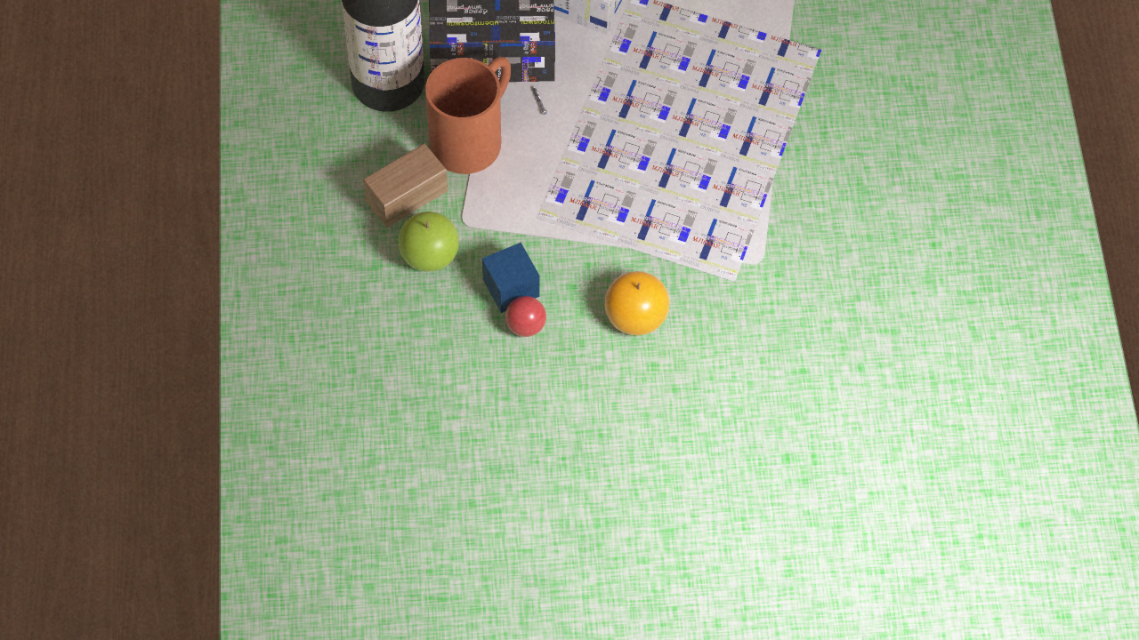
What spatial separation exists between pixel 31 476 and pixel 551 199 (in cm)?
94.9

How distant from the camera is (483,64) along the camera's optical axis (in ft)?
7.518

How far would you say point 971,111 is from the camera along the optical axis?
7.863 feet

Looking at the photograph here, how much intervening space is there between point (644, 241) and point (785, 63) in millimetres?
264

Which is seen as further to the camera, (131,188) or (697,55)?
(131,188)

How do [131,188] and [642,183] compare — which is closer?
[642,183]

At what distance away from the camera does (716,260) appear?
2305 mm

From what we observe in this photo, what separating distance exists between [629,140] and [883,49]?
0.961ft

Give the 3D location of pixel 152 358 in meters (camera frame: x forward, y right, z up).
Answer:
(3.016, -0.543, -0.050)

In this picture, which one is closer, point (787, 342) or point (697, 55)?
point (787, 342)

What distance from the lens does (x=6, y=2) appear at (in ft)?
10.761

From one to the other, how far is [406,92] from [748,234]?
0.379 metres

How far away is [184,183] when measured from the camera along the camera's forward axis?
123.73 inches

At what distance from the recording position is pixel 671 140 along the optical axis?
237.1cm

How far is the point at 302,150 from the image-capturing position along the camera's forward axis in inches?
92.93

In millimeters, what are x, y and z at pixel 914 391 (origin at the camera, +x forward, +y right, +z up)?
(2242, 334, -69)

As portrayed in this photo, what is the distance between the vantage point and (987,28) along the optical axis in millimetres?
2447
